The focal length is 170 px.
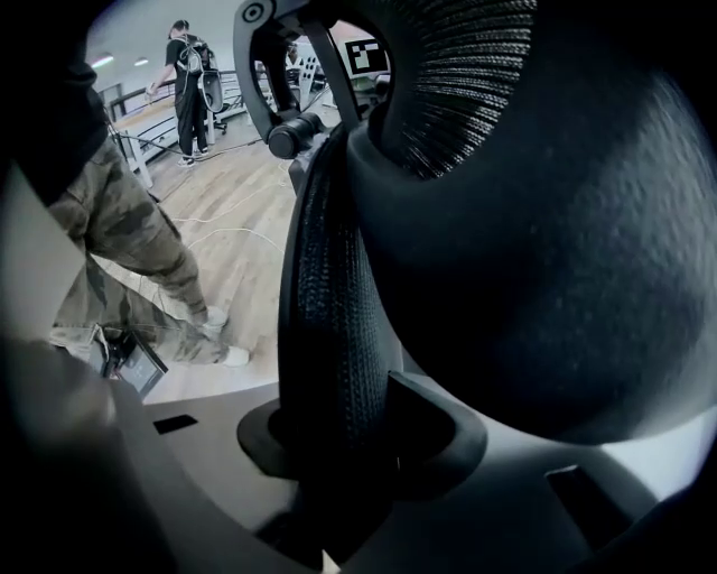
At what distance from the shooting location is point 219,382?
0.636m

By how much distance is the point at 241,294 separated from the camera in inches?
34.55

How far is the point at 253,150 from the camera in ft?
5.418

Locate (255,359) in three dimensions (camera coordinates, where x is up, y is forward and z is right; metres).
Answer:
(-0.381, 0.759, -0.539)

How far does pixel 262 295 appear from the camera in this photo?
92.2 centimetres

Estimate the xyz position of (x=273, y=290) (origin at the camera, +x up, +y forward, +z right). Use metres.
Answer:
(-0.030, 0.958, -0.519)

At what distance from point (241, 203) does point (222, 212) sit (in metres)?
0.181

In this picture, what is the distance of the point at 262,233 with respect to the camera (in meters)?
1.114

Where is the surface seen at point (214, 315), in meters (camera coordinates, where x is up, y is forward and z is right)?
(-0.165, 0.766, -0.809)

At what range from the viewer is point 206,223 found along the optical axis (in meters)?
0.995

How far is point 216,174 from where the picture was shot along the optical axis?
4.161 feet

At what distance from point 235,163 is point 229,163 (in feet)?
0.283

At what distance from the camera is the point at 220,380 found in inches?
25.31

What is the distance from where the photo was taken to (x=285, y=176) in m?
1.529
